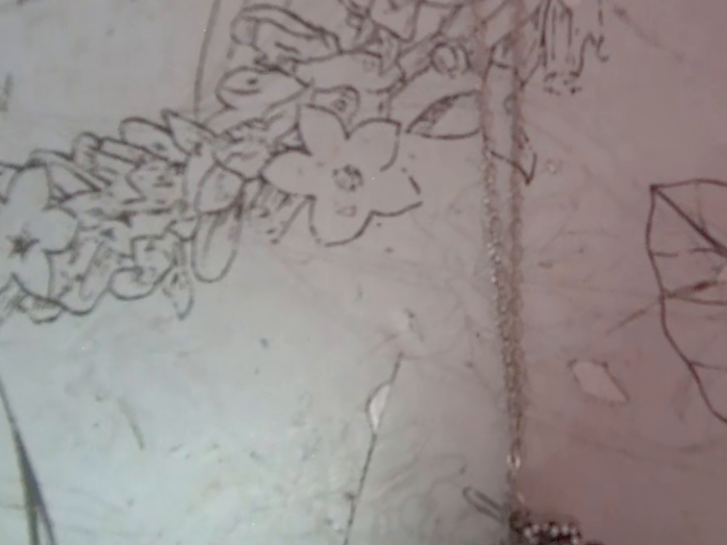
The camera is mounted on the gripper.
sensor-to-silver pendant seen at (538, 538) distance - 10.1 cm
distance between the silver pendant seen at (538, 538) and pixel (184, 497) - 5.7 cm
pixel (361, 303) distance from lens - 10.4 cm
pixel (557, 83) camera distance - 9.0 cm
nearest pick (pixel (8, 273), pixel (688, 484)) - Pixel (688, 484)
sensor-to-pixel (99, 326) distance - 11.7 cm
